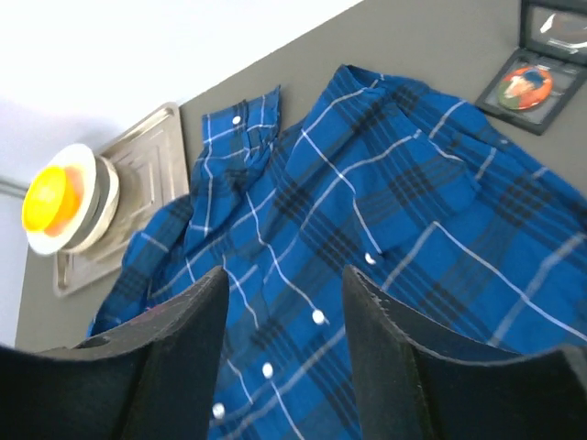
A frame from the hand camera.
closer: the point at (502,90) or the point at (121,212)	point at (502,90)
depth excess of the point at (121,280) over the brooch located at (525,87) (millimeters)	144
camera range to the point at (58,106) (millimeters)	628
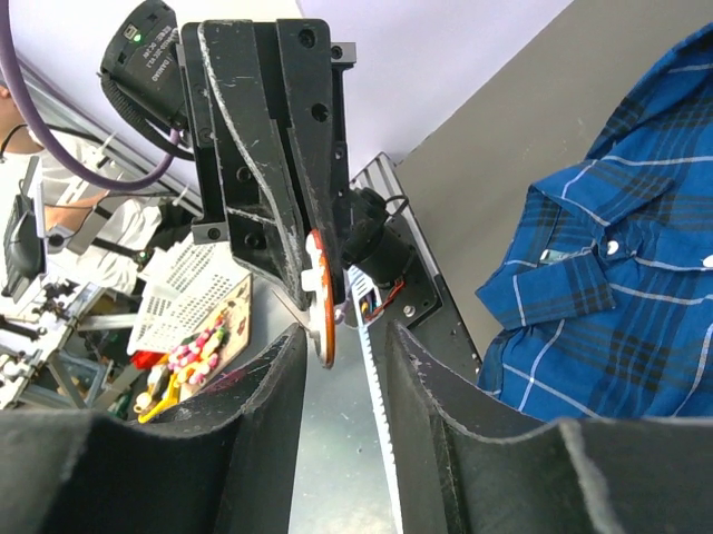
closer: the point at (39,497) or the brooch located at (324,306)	point at (39,497)
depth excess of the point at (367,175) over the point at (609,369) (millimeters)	467
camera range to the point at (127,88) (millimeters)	250
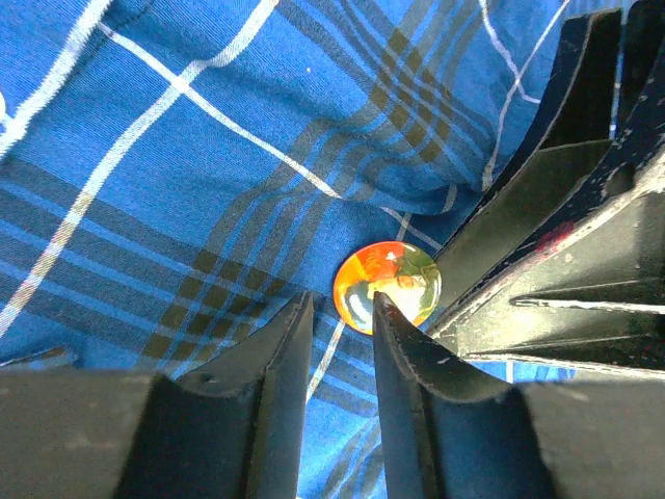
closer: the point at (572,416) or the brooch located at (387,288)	point at (572,416)
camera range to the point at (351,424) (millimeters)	172
